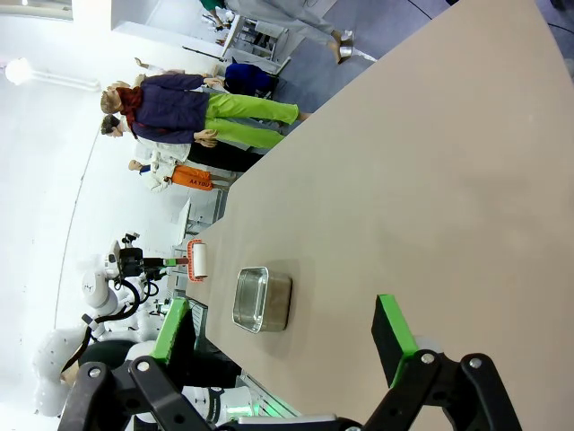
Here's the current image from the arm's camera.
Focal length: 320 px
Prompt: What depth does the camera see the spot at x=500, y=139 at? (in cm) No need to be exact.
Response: Looks like 27 cm.

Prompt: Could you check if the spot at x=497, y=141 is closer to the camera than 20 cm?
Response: no

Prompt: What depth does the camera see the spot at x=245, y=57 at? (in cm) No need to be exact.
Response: I'd estimate 409 cm.

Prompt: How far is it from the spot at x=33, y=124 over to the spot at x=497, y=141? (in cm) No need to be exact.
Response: It's about 565 cm.

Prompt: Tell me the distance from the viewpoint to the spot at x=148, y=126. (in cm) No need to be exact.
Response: Close to 215 cm.

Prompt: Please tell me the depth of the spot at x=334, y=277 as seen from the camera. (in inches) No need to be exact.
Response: 19 in.

